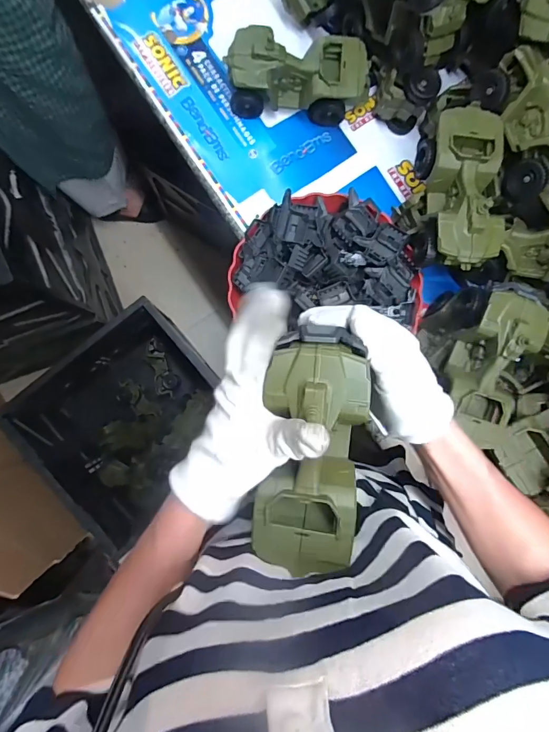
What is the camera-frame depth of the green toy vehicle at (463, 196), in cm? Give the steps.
Edge pixels: (465, 106), (467, 268)
Real size across the line of sight: about 19.0 cm
Size in the image = sqrt((467 - 465)^2 + (268 - 106)^2) = 162 px
Focal length: about 390 px
Depth = focal length * real size / size in the image = 390 * 19.0 / 162 = 45.7 cm
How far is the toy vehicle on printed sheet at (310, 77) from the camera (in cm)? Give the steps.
Edge pixels: (226, 67), (369, 81)
Real size across the line of sight: about 19.2 cm
Size in the image = sqrt((369 - 226)^2 + (81 - 67)^2) = 144 px
Depth = focal length * real size / size in the image = 390 * 19.2 / 144 = 52.0 cm
